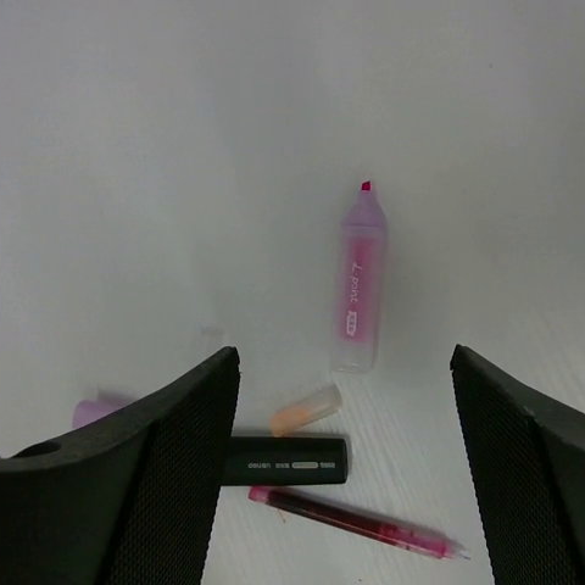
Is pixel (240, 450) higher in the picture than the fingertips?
no
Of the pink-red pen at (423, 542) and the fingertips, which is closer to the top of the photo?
the fingertips
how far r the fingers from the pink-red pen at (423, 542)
15.4 cm
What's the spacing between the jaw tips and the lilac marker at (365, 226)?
13.0 cm
